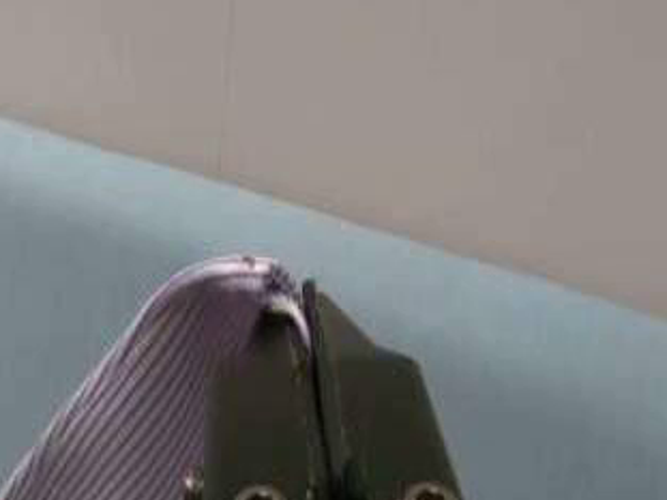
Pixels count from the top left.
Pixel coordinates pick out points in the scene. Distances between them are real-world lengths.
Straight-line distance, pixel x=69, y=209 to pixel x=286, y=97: 9 inches.
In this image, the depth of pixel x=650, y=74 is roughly 24 inches.
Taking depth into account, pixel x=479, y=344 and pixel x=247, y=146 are 11 inches apart.
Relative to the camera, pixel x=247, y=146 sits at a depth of 28 inches.
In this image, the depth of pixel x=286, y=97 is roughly 27 inches.
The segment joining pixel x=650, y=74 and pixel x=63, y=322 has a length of 21 inches.
